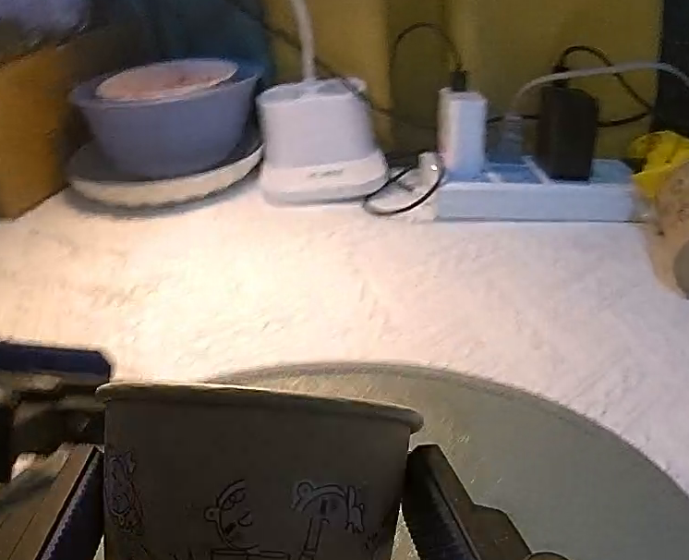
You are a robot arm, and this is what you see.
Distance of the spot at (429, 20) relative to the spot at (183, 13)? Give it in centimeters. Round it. 24 centimetres
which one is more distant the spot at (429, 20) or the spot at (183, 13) The spot at (183, 13)
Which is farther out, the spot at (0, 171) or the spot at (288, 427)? The spot at (0, 171)
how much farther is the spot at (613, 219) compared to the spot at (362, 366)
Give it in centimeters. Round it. 12 centimetres
